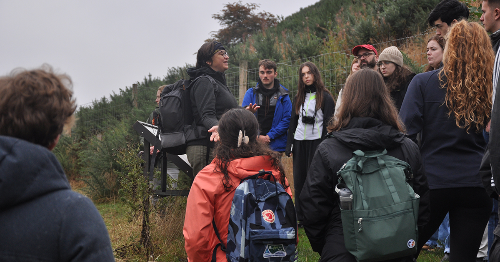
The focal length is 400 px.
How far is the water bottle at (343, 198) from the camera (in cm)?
203.3
